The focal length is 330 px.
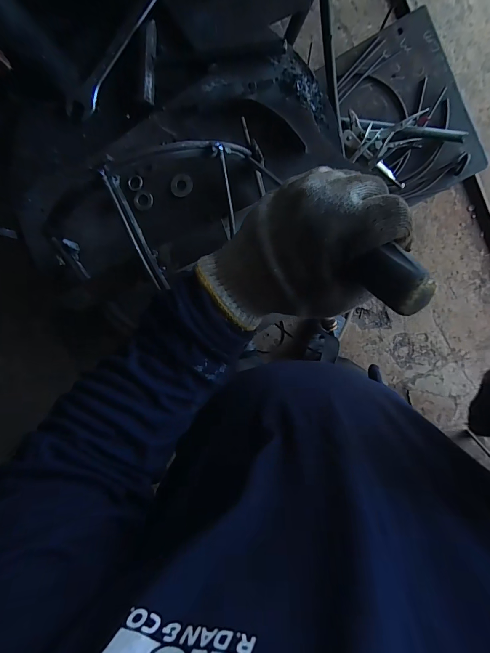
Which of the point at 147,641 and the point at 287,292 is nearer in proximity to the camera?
the point at 147,641

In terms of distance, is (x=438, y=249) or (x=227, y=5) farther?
(x=438, y=249)

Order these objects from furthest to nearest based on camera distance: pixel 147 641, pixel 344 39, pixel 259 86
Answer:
pixel 344 39
pixel 259 86
pixel 147 641

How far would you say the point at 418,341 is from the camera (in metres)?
1.199

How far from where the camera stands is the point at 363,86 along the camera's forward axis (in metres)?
0.653

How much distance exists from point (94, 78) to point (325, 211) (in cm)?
40.6

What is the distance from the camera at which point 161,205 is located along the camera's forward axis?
409 millimetres

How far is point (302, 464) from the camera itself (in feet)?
0.716

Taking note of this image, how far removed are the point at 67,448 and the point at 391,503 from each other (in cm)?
21.2

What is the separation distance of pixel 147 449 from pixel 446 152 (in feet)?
2.444

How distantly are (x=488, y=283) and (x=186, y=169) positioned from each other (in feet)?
3.883

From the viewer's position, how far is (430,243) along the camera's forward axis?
116.7 cm

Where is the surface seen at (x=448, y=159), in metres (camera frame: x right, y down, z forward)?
(0.393, -0.323, 0.642)

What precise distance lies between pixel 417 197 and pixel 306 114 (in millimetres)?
399

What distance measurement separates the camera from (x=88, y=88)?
16.53 inches

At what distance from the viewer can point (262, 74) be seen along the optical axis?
0.378 m

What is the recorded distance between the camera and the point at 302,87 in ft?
1.232

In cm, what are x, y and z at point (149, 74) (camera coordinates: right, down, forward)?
(-11.6, -30.4, 40.2)

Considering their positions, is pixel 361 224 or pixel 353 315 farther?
pixel 353 315

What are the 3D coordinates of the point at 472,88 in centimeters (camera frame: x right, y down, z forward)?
(77.3, -80.7, 112.8)

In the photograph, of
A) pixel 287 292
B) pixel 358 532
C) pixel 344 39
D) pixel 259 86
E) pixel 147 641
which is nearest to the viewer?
pixel 147 641

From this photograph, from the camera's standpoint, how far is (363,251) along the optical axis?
201mm

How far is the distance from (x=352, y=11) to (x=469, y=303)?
107.8 cm
